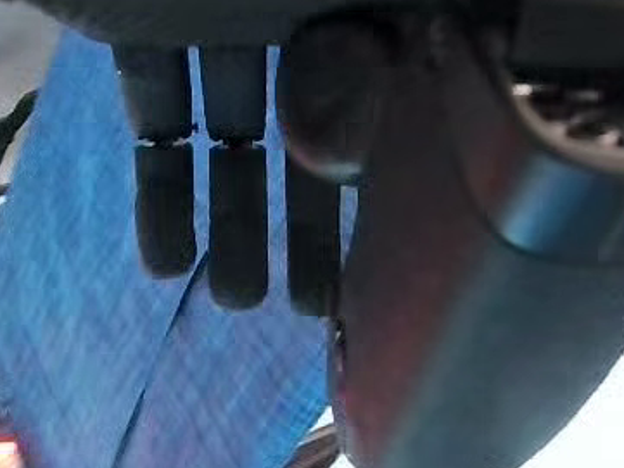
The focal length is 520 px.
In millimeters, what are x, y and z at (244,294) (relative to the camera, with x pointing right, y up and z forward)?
(-17, -15, 132)

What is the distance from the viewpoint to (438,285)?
0.188ft

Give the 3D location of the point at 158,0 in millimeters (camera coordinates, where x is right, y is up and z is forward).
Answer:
(-19, 29, 64)

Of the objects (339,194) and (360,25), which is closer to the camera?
(360,25)

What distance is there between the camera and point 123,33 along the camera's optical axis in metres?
0.077

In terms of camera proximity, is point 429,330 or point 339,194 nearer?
point 429,330

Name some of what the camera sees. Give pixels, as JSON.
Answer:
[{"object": "blue cloth", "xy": [73, 308]}]

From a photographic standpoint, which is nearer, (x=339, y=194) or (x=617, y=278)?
(x=617, y=278)

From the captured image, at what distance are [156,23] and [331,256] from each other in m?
0.071

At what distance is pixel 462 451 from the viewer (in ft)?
0.236

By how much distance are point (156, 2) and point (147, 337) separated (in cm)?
25.3

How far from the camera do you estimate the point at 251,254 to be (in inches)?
5.25

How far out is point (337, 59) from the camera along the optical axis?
66 mm

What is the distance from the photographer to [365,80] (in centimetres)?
6.4

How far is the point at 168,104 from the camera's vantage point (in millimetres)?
116

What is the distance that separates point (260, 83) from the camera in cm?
11.2
